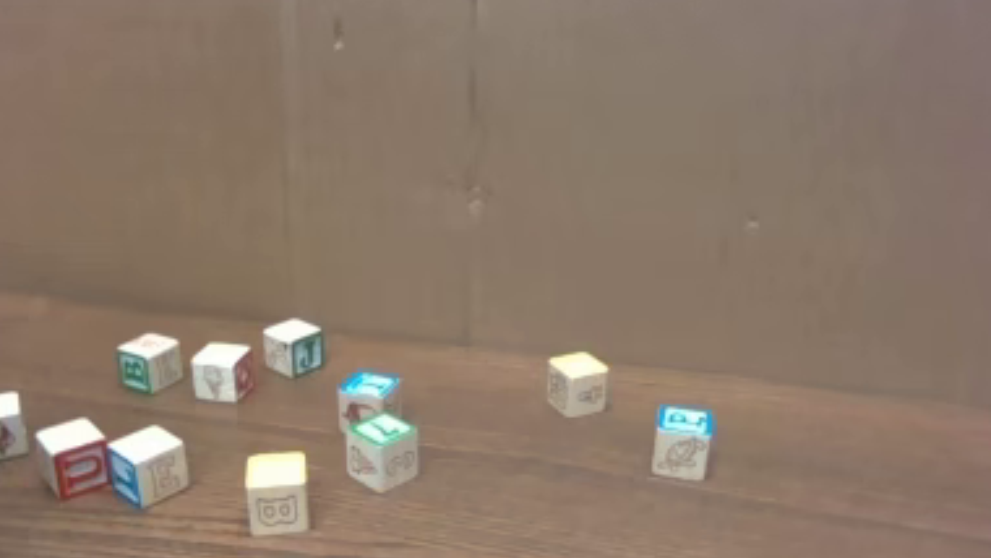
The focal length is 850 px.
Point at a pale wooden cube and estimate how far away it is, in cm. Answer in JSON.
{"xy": [275, 481], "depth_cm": 42.5}
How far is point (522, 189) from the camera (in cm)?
59.9
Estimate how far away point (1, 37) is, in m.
0.689
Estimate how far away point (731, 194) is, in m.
0.560
